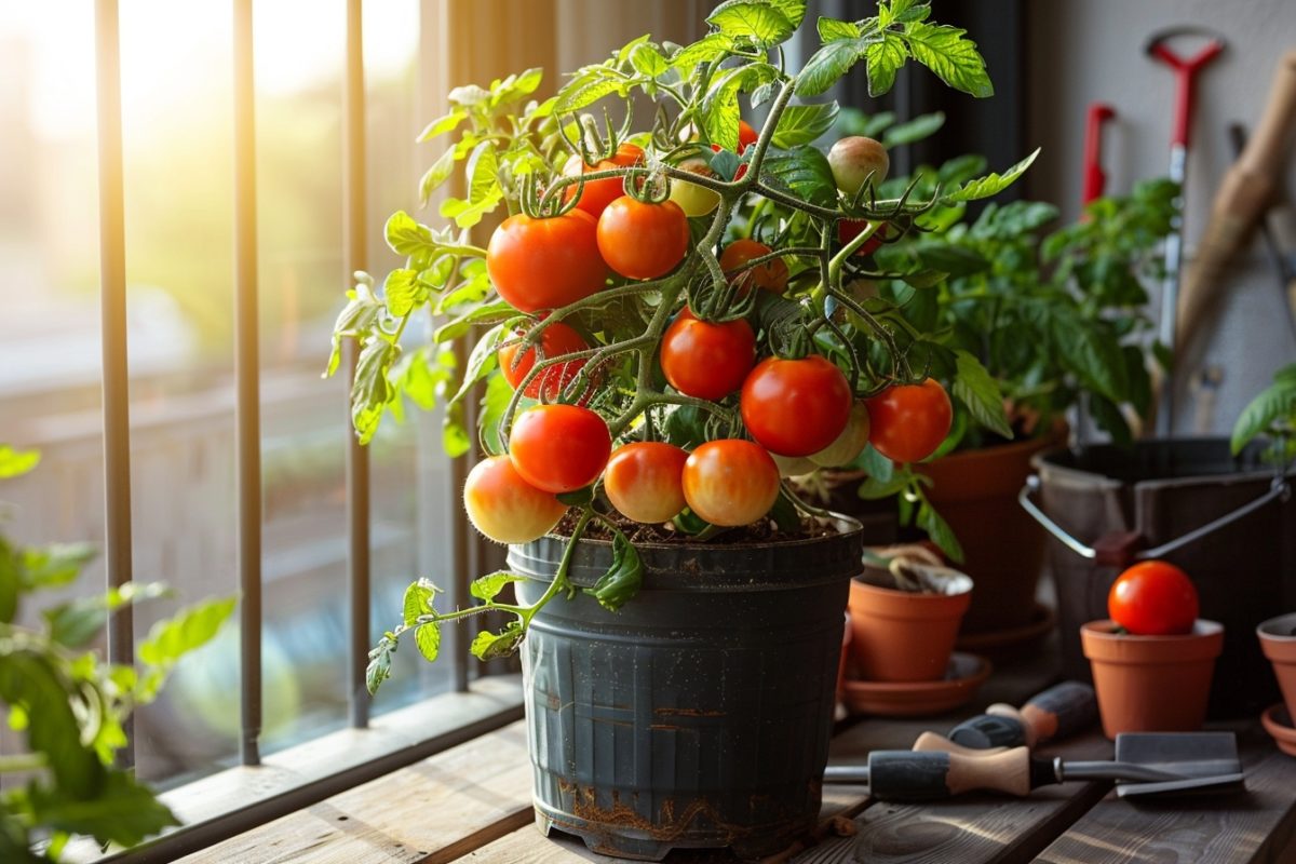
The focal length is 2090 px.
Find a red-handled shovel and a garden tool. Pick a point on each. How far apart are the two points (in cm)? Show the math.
Red-handled shovel: pixel (1179, 175), depth ≈ 259.8 cm
Garden tool: pixel (1029, 771), depth ≈ 153.1 cm
Difference across the image ≈ 68.5 cm
Depth difference = 259.8 − 153.1 = 106.7 cm
Distance = √(difference across the image² + depth difference²) = √(68.5² + 106.7²) = 126.8 cm
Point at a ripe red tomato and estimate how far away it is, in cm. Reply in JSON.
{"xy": [545, 260], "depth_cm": 132.9}
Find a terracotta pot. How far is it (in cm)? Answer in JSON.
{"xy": [994, 527], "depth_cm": 187.7}
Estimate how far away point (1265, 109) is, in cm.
257.8
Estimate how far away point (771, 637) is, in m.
1.381
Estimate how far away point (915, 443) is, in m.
1.357
